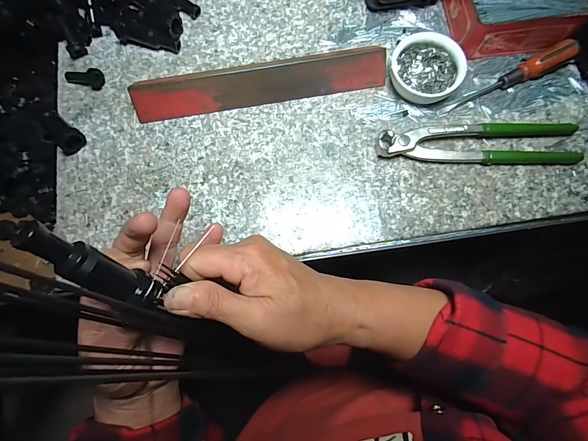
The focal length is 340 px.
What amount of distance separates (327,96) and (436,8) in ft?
0.56

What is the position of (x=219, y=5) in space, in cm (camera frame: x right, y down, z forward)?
(-8.6, -24.7, 38.7)

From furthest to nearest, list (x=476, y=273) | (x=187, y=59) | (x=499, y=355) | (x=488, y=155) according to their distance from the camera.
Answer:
(x=476, y=273)
(x=187, y=59)
(x=488, y=155)
(x=499, y=355)

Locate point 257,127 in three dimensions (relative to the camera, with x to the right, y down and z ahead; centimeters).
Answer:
(-3.8, -9.6, 35.0)

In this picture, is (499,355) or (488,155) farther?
(488,155)

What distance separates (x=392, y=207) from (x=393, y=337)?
14.1cm

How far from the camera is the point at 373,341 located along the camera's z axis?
22.5cm

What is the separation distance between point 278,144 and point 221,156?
0.06m

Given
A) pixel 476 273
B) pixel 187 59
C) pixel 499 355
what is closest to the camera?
pixel 499 355

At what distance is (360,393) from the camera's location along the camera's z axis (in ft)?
1.10

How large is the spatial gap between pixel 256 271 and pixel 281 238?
0.12 m

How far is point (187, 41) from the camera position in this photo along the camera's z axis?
375mm

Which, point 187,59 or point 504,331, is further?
point 187,59

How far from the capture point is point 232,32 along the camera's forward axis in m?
0.38

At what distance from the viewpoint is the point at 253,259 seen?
20.5 centimetres

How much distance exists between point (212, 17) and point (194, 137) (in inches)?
5.89

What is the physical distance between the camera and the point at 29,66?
0.37 m

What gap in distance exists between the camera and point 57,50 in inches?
14.67

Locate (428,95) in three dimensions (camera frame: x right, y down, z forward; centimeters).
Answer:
(13.4, -12.4, 33.4)

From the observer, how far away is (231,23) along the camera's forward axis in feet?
1.25

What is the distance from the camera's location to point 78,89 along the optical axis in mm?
363

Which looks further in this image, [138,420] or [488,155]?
[488,155]

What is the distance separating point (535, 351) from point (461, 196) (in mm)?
150
